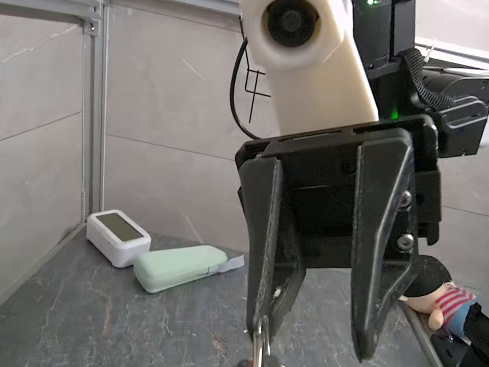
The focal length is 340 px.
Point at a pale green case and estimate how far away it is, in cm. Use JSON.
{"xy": [166, 268], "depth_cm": 60.9}
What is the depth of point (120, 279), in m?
0.611
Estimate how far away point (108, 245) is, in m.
0.643
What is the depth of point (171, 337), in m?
0.523
